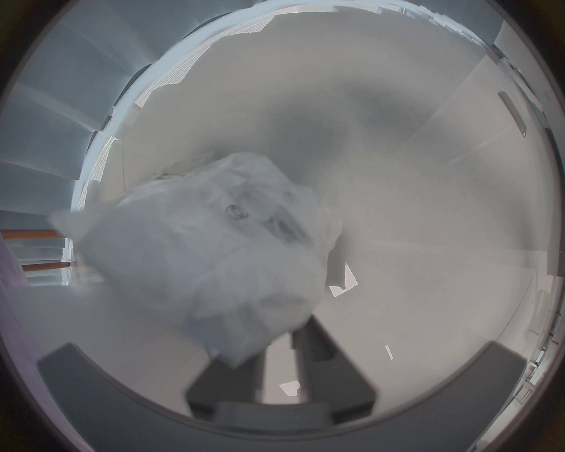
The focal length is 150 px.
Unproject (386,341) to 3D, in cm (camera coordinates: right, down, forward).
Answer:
(9.6, 10.7, 10.1)

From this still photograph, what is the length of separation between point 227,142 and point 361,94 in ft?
0.464

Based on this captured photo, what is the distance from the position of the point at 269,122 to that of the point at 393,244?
152 mm

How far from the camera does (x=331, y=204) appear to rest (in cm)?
11.4

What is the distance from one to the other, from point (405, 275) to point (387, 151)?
0.345ft

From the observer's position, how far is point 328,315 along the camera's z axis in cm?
11.3

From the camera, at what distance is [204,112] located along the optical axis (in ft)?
0.455

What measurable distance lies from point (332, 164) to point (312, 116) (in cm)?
5.1

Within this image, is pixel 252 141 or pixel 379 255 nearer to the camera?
pixel 379 255

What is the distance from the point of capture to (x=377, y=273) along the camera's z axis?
106mm

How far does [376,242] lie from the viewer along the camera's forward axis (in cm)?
10.7

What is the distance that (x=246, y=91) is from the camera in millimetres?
130

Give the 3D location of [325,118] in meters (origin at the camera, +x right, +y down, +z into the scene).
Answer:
(0.039, -0.096, 0.115)

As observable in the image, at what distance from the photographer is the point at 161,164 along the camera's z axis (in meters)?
0.148

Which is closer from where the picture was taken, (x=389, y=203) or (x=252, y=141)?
(x=389, y=203)

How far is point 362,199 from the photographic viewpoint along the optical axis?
11.0 cm

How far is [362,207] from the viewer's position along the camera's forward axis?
11.0 centimetres

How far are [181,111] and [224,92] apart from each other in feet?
0.221

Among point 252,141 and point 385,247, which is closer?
point 385,247

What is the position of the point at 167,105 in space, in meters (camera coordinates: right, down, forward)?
(-0.173, -0.181, 0.155)

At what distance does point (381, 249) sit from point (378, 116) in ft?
0.391
